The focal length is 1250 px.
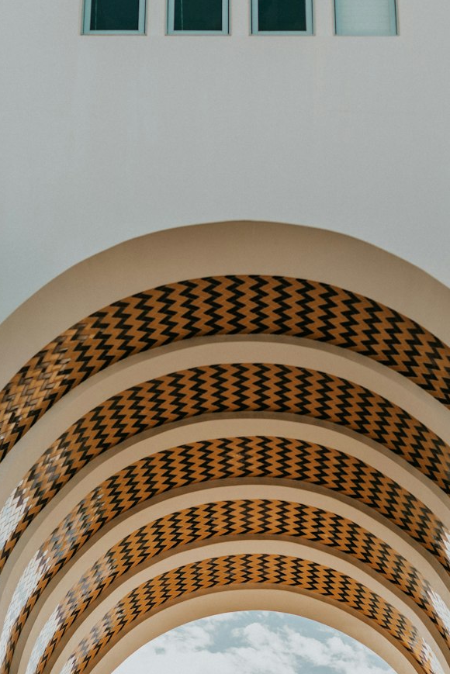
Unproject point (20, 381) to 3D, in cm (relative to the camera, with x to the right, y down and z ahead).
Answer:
(-136, 29, 837)

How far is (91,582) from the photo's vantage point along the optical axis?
39.5 feet

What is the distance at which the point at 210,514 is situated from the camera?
1237 cm

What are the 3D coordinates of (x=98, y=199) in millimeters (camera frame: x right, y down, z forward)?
(-796, -867, 7922)

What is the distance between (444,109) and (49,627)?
6.21m

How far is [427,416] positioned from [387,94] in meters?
2.35

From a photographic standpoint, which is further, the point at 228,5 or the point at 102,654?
the point at 102,654

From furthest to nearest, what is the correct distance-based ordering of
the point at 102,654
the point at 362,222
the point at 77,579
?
1. the point at 102,654
2. the point at 77,579
3. the point at 362,222

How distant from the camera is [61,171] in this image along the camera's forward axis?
8029 millimetres

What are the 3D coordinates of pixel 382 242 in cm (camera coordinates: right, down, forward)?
(98, -59, 776)

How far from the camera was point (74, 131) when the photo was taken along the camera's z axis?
26.7ft

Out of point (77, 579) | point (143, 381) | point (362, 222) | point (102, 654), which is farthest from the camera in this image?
point (102, 654)

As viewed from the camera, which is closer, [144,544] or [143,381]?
[143,381]

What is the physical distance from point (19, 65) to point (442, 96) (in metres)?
2.82

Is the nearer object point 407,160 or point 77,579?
point 407,160

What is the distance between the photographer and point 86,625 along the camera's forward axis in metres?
12.4

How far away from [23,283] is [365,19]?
3029 mm

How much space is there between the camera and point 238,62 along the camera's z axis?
836 centimetres

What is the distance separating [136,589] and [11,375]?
5.62 m

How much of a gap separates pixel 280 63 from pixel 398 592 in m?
6.03

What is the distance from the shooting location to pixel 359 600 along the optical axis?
13.5m

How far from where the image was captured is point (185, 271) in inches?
325

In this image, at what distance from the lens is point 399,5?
8533 mm
